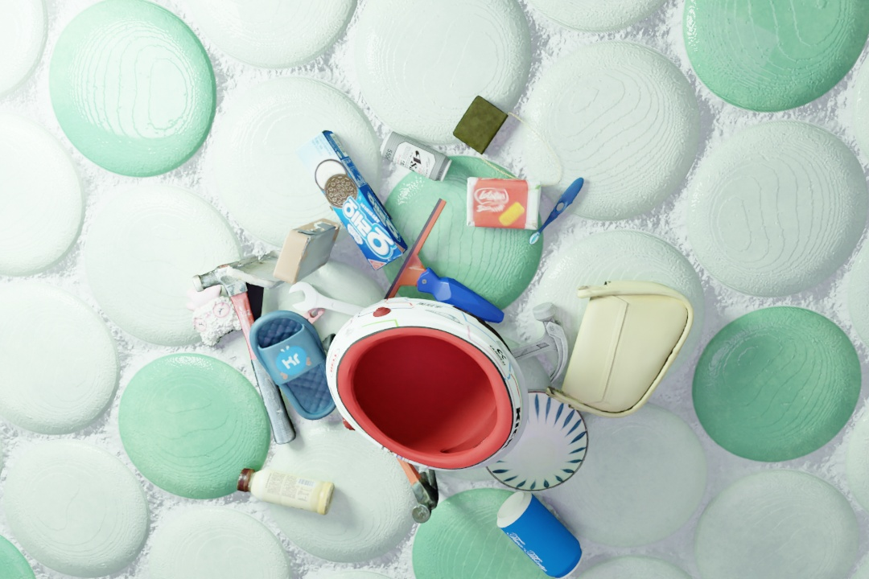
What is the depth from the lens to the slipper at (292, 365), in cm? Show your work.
Edges: (269, 312), (325, 416)
Physical size across the line of sight ≈ 19.3 cm
Apparent size = √((325 − 269)² + (416 − 312)²) = 118 px
Focal length ≈ 740 px
Distance = focal length × physical size ÷ apparent size = 740 × 19.3 ÷ 118 = 121.0 cm
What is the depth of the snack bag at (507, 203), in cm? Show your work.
Edges: (466, 203), (539, 203)
Physical size across the line of sight ≈ 11.4 cm
Apparent size = 539 − 466 = 73 px
Distance = focal length × physical size ÷ apparent size = 740 × 11.4 ÷ 73 = 115.6 cm
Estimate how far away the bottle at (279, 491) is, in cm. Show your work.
Edges: (238, 479), (331, 499)
Physical size across the line of sight ≈ 16.5 cm
Apparent size = √((331 − 238)² + (499 − 479)²) = 95 px
Distance = focal length × physical size ÷ apparent size = 740 × 16.5 ÷ 95 = 128.5 cm
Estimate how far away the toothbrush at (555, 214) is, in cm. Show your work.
Edges: (582, 178), (533, 244)
Physical size across the line of sight ≈ 13.0 cm
Apparent size = √((582 − 533)² + (244 − 178)²) = 82 px
Distance = focal length × physical size ÷ apparent size = 740 × 13.0 ÷ 82 = 117.3 cm
